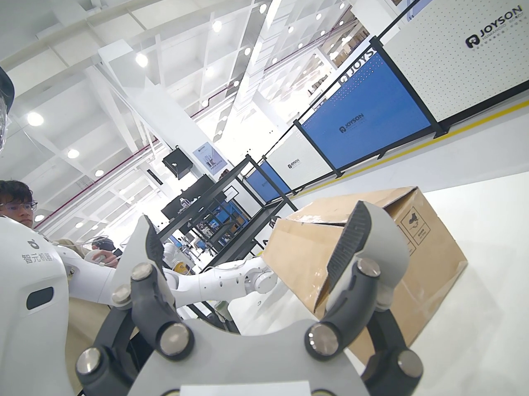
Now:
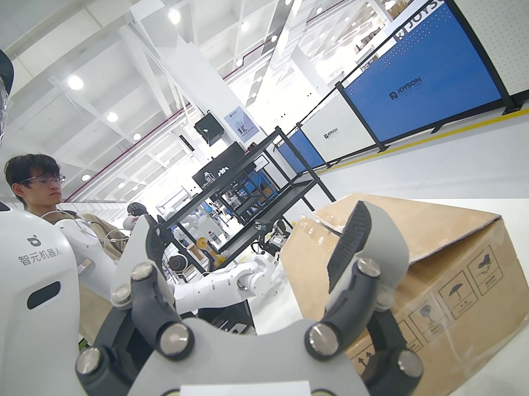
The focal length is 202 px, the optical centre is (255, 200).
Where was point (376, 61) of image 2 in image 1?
[326, 102]
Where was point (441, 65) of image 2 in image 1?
[377, 103]
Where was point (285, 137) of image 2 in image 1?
[255, 163]
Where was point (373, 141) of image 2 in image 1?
[330, 169]
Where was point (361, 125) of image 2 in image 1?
[319, 155]
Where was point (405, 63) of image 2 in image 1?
[349, 102]
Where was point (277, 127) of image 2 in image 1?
[247, 155]
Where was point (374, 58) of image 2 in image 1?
[323, 100]
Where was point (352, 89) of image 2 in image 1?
[307, 125]
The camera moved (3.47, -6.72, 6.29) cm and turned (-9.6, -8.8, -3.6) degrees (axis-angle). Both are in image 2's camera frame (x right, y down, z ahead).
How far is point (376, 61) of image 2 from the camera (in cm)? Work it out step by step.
Match in image 1: (326, 102)
Lens distortion: too large to triangulate
Depth ~ 209.7 cm
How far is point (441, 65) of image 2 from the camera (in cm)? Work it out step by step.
Match in image 1: (377, 103)
Lens distortion: too large to triangulate
Depth ~ 165.7 cm
